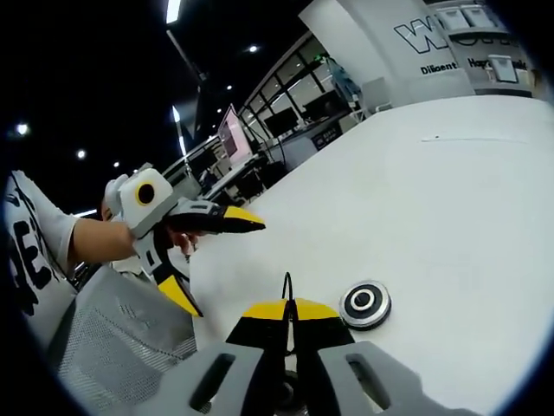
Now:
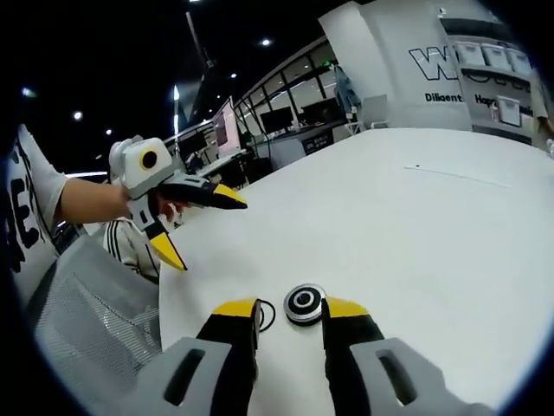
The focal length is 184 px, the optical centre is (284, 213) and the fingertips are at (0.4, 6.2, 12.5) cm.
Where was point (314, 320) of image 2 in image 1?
[377, 323]
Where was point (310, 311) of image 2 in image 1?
[372, 313]
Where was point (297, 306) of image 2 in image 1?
[356, 309]
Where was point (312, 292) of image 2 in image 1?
[370, 290]
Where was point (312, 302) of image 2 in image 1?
[373, 301]
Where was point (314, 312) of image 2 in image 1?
[377, 313]
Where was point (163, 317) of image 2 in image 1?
[199, 346]
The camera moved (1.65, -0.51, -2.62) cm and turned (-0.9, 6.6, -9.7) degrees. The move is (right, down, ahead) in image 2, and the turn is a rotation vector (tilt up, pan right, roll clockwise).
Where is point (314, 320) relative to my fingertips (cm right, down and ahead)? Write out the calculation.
Match in image 1: (377, 323)
Lens distortion: too large to triangulate
Depth ~ 15.1 cm
Right of the camera ~ 2.8 cm
Down from the camera ~ 10.1 cm
Offset = (right, down, depth) - fingertips = (2.8, 10.1, 15.1) - (0.4, 6.2, 12.5) = (2.4, 3.9, 2.6) cm
Between the fingers? no
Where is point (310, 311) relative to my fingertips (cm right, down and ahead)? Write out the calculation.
Match in image 1: (372, 313)
Lens distortion: too large to triangulate
Depth ~ 14.6 cm
Right of the camera ~ 2.3 cm
Down from the camera ~ 8.7 cm
Offset = (right, down, depth) - fingertips = (2.3, 8.7, 14.6) - (0.4, 6.2, 12.5) = (1.9, 2.5, 2.1) cm
Between the fingers? no
